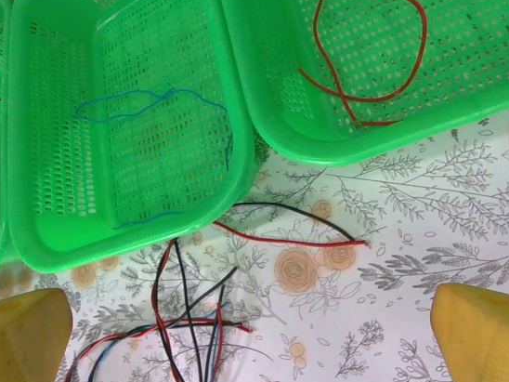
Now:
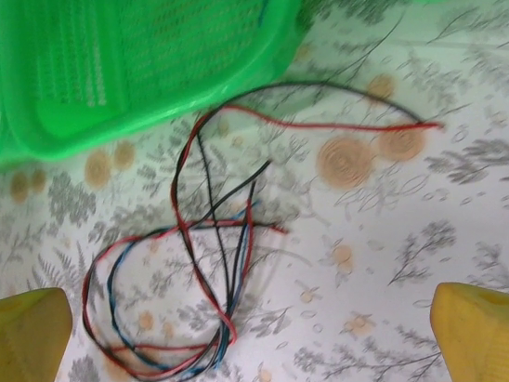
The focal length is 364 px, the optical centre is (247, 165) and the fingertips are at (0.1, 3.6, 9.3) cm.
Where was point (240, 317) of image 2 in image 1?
out of view
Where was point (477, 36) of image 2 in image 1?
[387, 175]
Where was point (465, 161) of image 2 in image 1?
[386, 271]
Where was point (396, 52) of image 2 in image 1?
[331, 183]
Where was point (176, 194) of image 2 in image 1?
[156, 296]
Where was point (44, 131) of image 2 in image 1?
[42, 244]
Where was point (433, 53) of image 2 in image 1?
[357, 186]
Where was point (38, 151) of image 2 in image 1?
[37, 264]
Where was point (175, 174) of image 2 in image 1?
[155, 278]
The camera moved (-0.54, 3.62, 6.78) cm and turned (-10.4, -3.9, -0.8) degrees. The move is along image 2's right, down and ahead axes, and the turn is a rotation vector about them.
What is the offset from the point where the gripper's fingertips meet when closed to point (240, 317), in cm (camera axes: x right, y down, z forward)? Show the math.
Match in image 1: out of view, so can't triangulate
Depth by eye ≈ 29.2 cm
Right of the camera = (x - centre x) · depth / focal length = (240 - 247) · 29.2 / 364 = -0.6 cm
Down from the camera = (y - centre y) · depth / focal length = (317 - 165) · 29.2 / 364 = 12.2 cm
Offset = (right, down, depth) - fingertips = (-0.6, 12.2, 29.2) - (0.1, 3.6, 9.3) = (-0.7, 8.6, 19.9) cm
If I closed now, would that point be between the fingertips? no
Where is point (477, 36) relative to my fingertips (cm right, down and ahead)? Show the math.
Match in image 1: (387, 175)
Lens distortion: small
With the camera's turn undone = (387, 175) rotated by (10.4, 3.9, 0.8) degrees = (418, 110)
Disparity in y = 110 - 36 = 74 px
Pixels from centre = 110 - 165 = -55 px
Depth = (focal length · move down - pixels from centre · move ahead) / disparity = (364 · 3.62 - (-55) · 6.78) / 74 = (1317.68 - (-372.9)) / 74 = 1690.58 / 74 = 22.8 cm
Right of the camera ≈ 14.7 cm
Down from the camera ≈ -8.2 cm
Offset = (right, down, depth) - fingertips = (14.7, -8.2, 22.8) - (0.1, 3.6, 9.3) = (14.6, -11.8, 13.5) cm
If I closed now, would that point be between the fingertips? no
